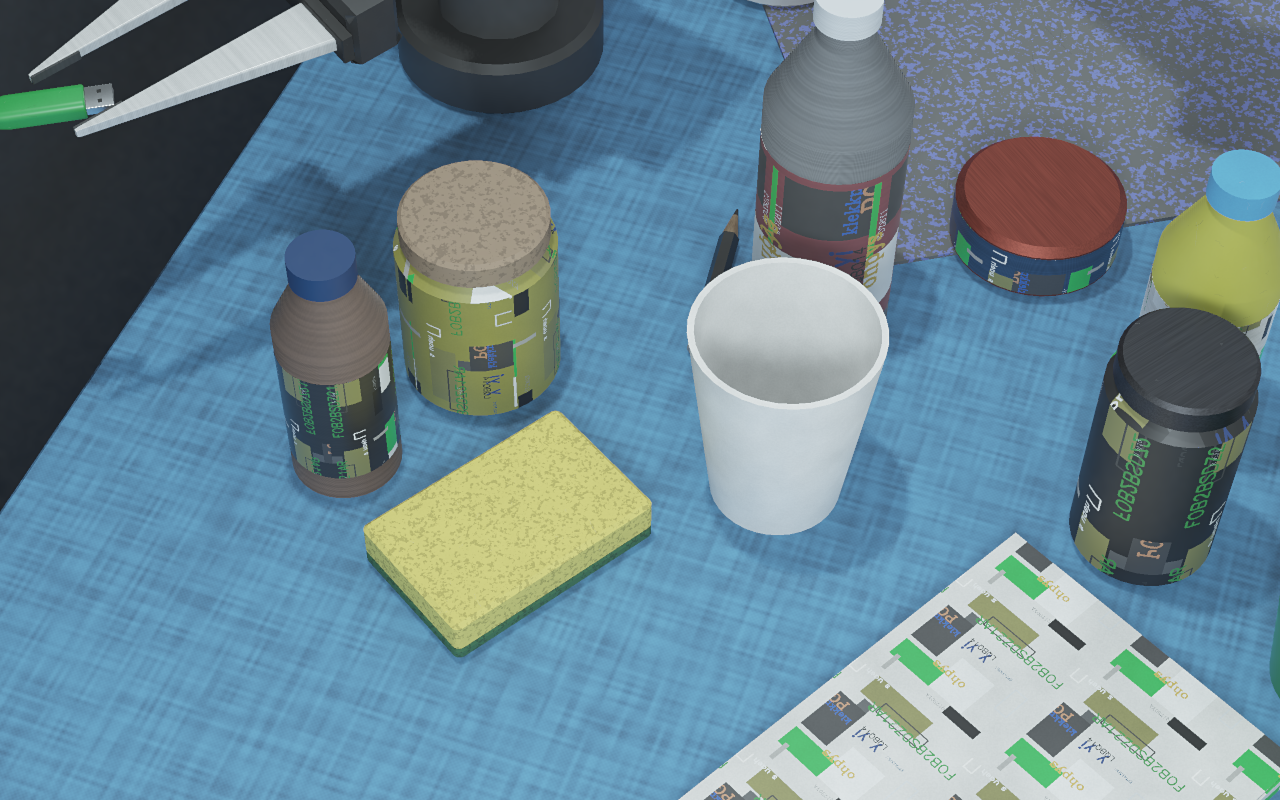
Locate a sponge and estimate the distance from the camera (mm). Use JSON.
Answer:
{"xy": [507, 532], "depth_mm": 1044}

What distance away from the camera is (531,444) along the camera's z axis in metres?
1.076

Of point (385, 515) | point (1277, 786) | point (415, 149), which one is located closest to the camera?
point (1277, 786)

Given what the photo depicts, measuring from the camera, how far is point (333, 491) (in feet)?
3.552

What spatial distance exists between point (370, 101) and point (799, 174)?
0.302 metres

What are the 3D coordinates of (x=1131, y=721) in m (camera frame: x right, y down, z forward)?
(0.209, 0.137, 1.000)

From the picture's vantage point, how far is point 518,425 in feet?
3.657

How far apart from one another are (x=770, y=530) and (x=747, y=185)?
225 mm

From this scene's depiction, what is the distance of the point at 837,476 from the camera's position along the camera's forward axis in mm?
1052

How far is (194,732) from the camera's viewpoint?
1005 millimetres

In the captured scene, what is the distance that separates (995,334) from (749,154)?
171mm

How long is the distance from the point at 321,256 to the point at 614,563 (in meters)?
0.195

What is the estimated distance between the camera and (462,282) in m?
1.044

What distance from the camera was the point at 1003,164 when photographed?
117.7cm

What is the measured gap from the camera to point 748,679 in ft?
3.362

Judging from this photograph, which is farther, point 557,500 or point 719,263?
point 719,263

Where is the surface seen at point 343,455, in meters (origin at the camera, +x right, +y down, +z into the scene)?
(-0.134, 0.025, 1.062)

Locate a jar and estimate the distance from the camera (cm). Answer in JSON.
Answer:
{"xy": [478, 287], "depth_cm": 104.6}

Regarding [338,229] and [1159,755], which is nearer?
[1159,755]
